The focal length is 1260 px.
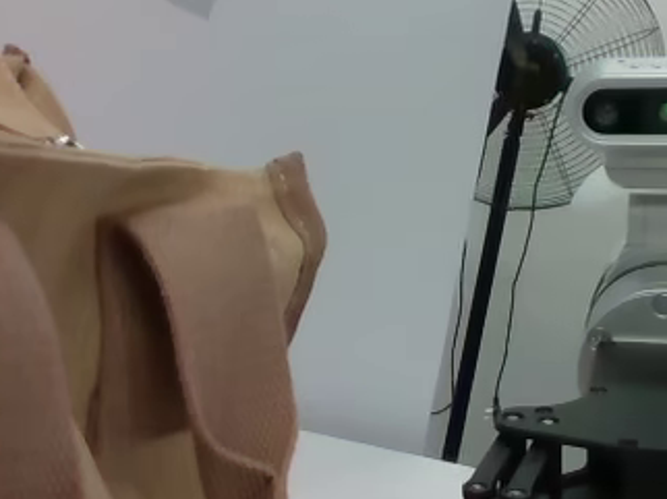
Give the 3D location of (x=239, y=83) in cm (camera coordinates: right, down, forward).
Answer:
(-6.1, -10.8, 82.4)

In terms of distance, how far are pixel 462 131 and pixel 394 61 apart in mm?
63

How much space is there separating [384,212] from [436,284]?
0.194 ft

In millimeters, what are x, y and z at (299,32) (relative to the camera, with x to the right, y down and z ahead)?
(-22, -140, 811)

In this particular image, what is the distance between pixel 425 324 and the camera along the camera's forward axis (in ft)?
2.745

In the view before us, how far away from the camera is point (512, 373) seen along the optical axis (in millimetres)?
2814

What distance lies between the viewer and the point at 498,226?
2699 millimetres

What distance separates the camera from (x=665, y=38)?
2592 millimetres

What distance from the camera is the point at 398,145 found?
815mm

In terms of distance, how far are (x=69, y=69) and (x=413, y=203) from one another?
9.59 inches

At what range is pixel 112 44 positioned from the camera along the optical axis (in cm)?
83.4

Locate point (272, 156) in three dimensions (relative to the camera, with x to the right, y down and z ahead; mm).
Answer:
(-40, -61, 827)

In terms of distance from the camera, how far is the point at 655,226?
1.543 ft

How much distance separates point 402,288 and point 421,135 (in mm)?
103

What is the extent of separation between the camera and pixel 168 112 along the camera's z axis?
0.835m

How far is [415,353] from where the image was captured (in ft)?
2.757

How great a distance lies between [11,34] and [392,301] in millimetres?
307
